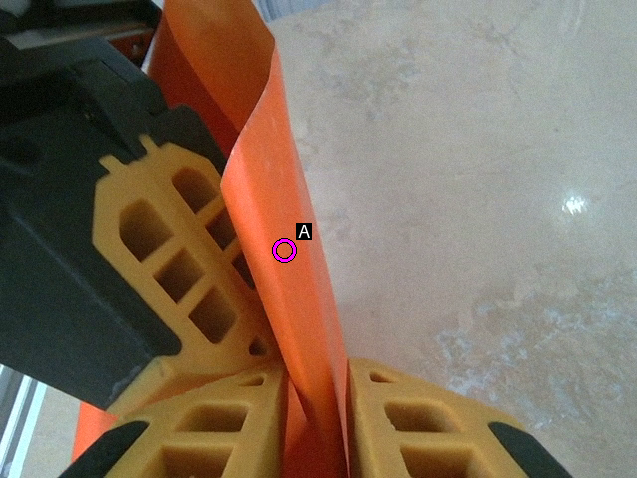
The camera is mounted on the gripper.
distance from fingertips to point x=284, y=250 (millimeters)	36
